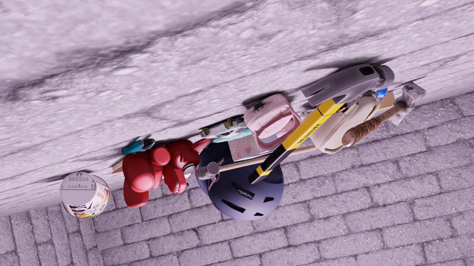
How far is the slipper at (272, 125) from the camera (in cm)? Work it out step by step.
Opposite edges: (257, 146), (299, 116)
True size across the line of sight ≈ 9.4 cm
Apparent size = √((299 - 257)² + (146 - 116)²) = 52 px
Focal length ≈ 340 px
Depth = focal length × true size / apparent size = 340 × 9.4 / 52 = 61.5 cm
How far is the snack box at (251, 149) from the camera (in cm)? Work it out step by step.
Opposite edges: (233, 161), (273, 149)
True size across the line of sight ≈ 10.4 cm
Apparent size = √((273 - 233)² + (161 - 149)²) = 42 px
Depth = focal length × true size / apparent size = 340 × 10.4 / 42 = 84.2 cm
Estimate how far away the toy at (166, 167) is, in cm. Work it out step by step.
Opposite edges: (121, 167), (210, 141)
True size across the line of sight ≈ 20.7 cm
Apparent size = √((210 - 121)² + (167 - 141)²) = 93 px
Depth = focal length × true size / apparent size = 340 × 20.7 / 93 = 75.7 cm
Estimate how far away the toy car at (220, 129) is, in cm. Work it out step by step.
Opposite edges: (202, 137), (245, 122)
True size across the line of sight ≈ 8.9 cm
Apparent size = √((245 - 202)² + (137 - 122)²) = 46 px
Depth = focal length × true size / apparent size = 340 × 8.9 / 46 = 65.8 cm
